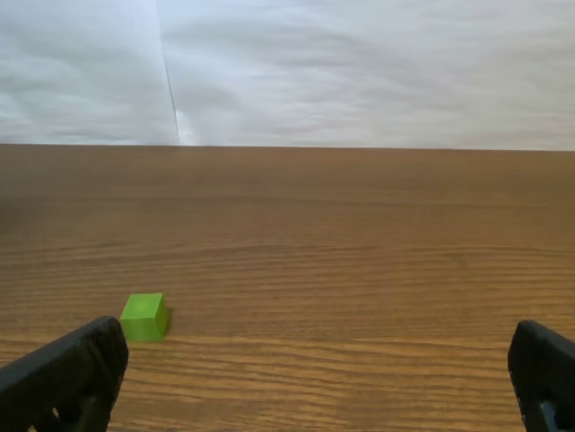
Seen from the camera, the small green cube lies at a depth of 297mm.
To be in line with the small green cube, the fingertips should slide 141mm left.
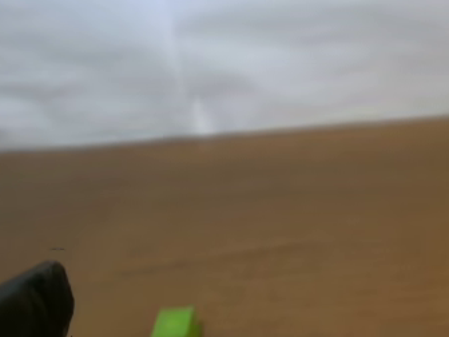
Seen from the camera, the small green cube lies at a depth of 320mm.
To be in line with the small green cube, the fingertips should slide 89mm left.
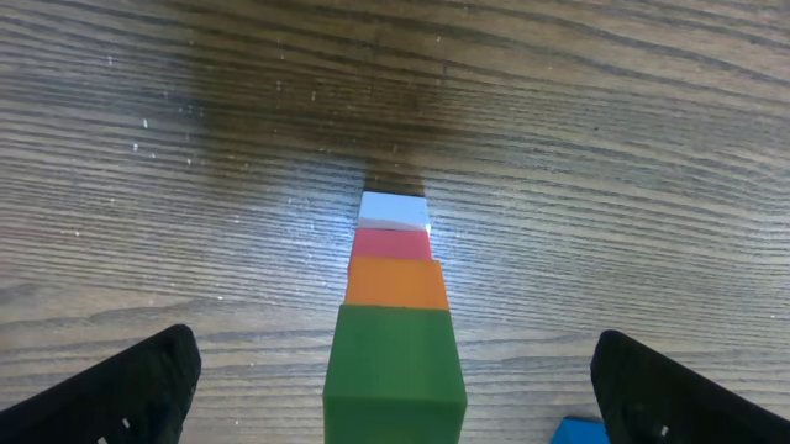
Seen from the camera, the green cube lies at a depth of 76mm.
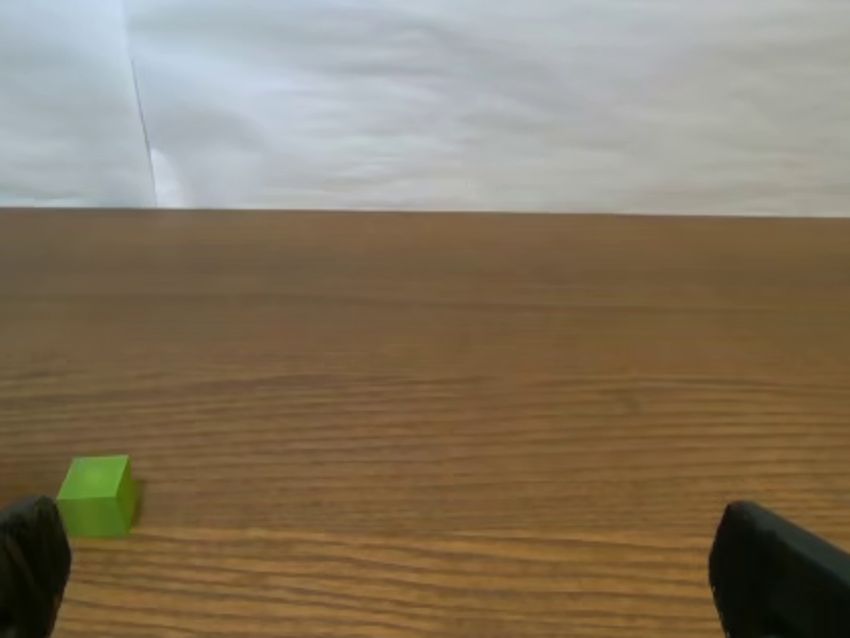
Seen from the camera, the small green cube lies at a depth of 297mm.
